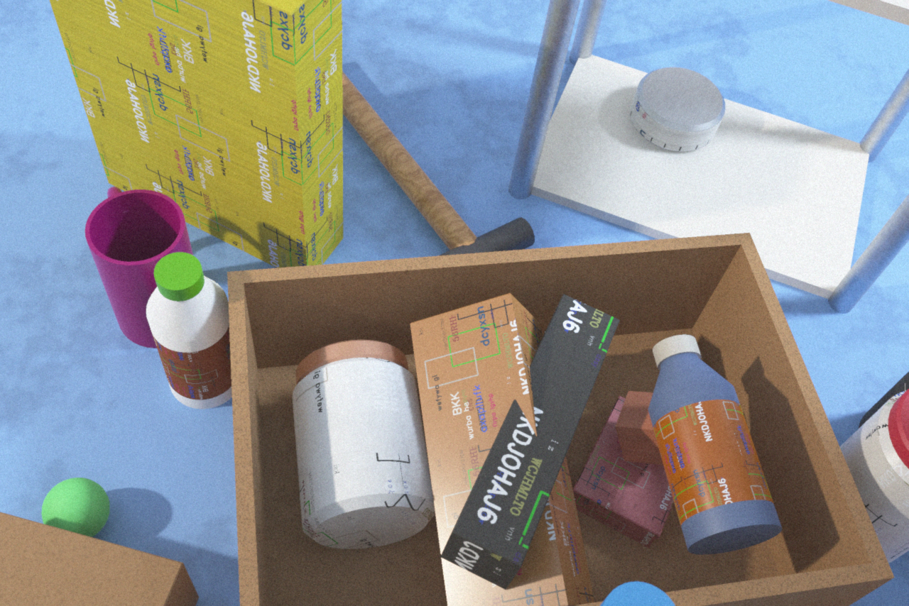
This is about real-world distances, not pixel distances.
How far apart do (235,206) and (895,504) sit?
52.0cm

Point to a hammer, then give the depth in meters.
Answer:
(425, 187), 0.808 meters

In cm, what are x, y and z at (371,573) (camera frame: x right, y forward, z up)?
(-5.7, 64.1, -18.7)

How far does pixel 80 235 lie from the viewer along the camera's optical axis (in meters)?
0.776

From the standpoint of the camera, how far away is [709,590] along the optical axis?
1.761 feet

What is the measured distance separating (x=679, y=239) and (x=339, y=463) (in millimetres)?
295

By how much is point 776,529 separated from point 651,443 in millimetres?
109

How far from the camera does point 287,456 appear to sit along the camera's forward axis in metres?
0.682

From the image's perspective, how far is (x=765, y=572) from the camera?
0.668m

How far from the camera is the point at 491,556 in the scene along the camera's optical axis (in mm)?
541

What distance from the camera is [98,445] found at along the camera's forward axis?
2.218 feet

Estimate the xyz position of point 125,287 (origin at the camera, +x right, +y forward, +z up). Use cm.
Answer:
(-23.3, 65.6, 1.1)

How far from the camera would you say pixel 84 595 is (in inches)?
21.51

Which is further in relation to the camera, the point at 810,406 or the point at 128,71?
the point at 128,71

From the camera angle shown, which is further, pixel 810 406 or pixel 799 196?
pixel 799 196

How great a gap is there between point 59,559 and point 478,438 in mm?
265

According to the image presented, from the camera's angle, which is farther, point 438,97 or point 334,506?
point 438,97

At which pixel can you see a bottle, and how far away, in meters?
[191,331], 0.615 meters

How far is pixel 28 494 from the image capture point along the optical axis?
2.135ft
